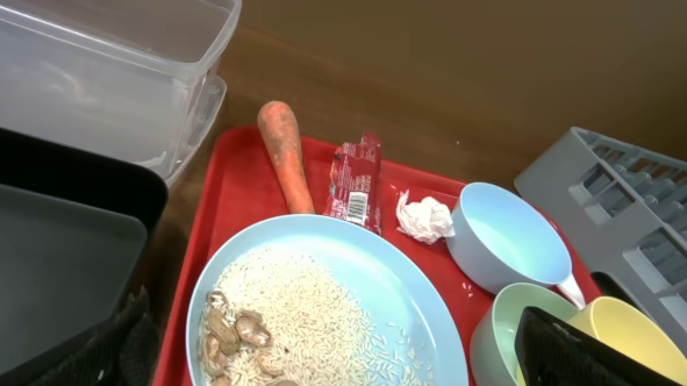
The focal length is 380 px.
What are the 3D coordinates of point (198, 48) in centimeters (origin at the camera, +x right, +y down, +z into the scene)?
(-14.9, -14.8, 38.2)

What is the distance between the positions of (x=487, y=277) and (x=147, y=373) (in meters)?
0.297

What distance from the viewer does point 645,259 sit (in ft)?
1.255

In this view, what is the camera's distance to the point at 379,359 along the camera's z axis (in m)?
0.253

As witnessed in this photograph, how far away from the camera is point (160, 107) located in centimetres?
23.8

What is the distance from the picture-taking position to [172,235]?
263mm

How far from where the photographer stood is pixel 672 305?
355 mm

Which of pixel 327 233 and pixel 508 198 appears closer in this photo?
pixel 327 233

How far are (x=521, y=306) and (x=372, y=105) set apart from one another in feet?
1.087

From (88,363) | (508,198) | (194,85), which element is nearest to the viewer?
(88,363)

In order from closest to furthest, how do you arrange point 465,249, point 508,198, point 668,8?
point 465,249
point 508,198
point 668,8

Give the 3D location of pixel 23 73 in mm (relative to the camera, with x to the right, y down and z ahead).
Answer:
(-183, -68, 211)

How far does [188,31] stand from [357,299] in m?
0.300

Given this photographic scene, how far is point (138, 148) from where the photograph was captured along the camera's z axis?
0.913 ft

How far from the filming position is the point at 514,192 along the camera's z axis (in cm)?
51.7

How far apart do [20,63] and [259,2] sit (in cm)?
38.0

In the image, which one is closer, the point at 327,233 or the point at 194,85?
the point at 194,85

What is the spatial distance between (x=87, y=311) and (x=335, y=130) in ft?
1.010

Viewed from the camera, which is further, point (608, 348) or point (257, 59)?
point (257, 59)

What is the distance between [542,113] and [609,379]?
72.0 centimetres

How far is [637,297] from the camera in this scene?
0.377 meters

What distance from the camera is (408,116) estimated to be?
0.555 meters

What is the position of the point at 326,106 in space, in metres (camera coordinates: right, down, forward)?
(-0.023, -0.110, 0.481)
